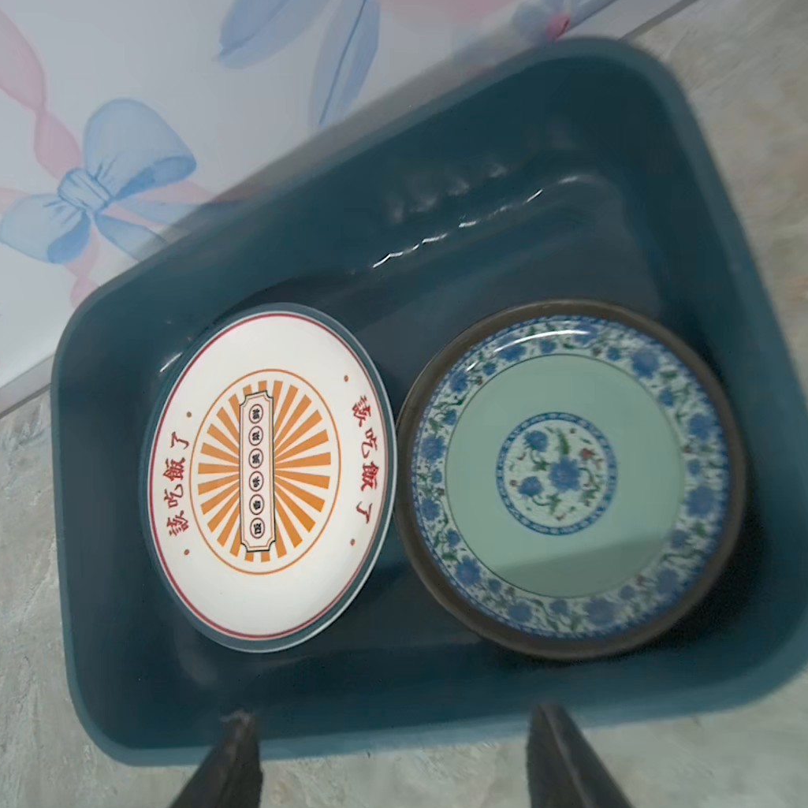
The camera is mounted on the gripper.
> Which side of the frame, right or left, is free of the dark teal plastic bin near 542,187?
left
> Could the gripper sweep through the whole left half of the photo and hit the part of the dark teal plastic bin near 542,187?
no
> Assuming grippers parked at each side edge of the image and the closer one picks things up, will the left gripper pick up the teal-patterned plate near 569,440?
no
